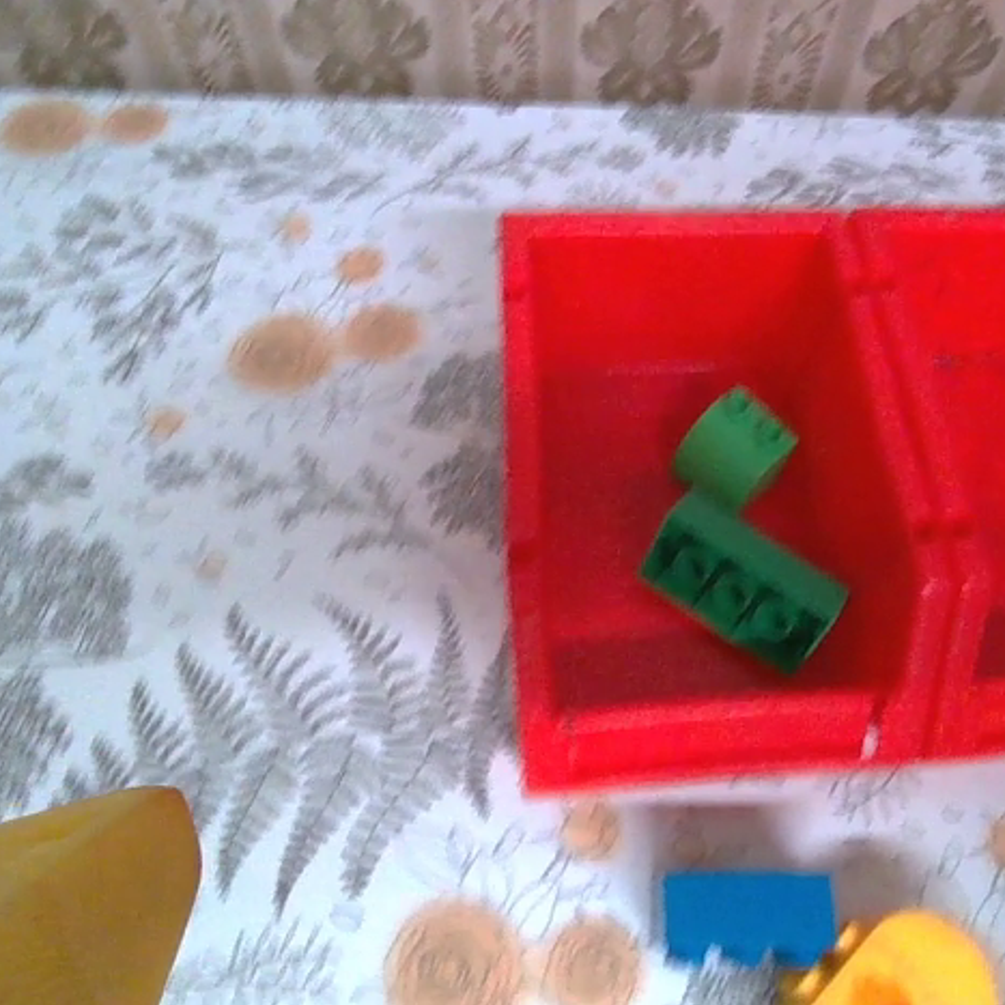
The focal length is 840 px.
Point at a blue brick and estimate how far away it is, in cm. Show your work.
Location: (749, 913)
Opposite edges: (661, 918), (838, 918)
Apparent size = 838 - 661 = 177 px
Real size ≈ 4.9 cm
Depth = focal length · real size / apparent size = 840 · 4.9 / 177 = 23.3 cm
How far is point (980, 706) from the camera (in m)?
0.247
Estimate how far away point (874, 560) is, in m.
0.256
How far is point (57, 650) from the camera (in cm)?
28.3
